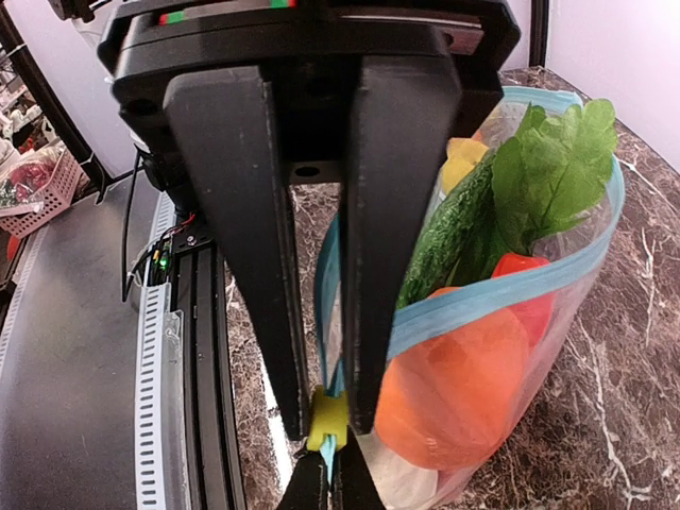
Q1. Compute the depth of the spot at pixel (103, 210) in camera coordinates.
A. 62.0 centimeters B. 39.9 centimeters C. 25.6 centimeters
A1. A. 62.0 centimeters

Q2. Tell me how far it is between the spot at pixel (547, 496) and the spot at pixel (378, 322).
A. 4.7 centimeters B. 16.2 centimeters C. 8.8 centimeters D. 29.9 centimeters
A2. D. 29.9 centimeters

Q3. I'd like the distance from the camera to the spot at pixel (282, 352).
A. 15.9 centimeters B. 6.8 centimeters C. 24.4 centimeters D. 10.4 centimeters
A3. B. 6.8 centimeters

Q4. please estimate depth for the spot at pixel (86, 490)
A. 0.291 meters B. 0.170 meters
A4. A. 0.291 meters

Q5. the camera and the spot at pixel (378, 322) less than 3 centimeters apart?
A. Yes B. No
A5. B. No

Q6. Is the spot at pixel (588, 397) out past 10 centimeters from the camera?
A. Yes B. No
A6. A. Yes

